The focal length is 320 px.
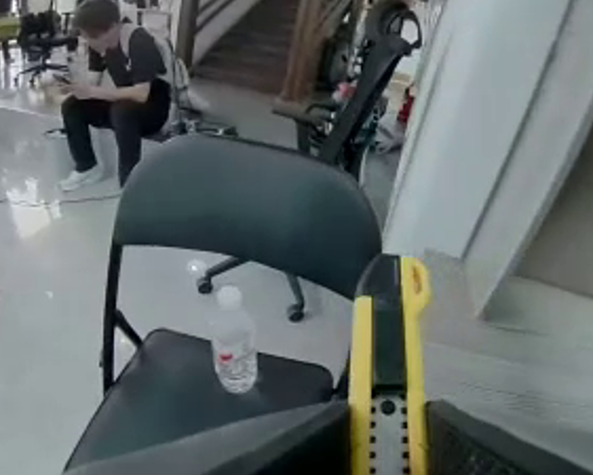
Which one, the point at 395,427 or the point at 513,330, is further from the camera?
the point at 513,330

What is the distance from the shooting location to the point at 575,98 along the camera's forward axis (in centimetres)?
20.0

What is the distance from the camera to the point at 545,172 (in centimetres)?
23.4

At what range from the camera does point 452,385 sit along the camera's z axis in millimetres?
249

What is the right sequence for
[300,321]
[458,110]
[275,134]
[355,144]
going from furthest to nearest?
[275,134]
[300,321]
[355,144]
[458,110]

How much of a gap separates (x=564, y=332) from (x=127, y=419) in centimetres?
68.9

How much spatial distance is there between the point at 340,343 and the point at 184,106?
1.827 m

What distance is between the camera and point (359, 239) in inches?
18.23

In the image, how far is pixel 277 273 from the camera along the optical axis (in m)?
1.414

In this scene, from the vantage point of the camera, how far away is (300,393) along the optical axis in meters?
0.562

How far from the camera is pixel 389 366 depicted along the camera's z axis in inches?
4.45

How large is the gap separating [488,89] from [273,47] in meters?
3.880

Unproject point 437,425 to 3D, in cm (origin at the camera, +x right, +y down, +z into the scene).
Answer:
(4.6, 6.6, 9.2)

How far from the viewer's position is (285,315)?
1230 millimetres

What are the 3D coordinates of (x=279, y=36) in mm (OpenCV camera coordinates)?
(-305, -2423, 3612)

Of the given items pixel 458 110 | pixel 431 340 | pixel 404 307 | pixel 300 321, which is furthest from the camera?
pixel 300 321

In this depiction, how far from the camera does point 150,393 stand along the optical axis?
1.755ft

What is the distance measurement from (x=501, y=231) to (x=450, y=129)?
0.472 feet

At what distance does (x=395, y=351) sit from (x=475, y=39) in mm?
370

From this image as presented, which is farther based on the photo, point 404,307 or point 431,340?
point 431,340

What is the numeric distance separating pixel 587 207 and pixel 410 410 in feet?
1.422

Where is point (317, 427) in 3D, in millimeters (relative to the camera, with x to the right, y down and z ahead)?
(4, 61, 94)
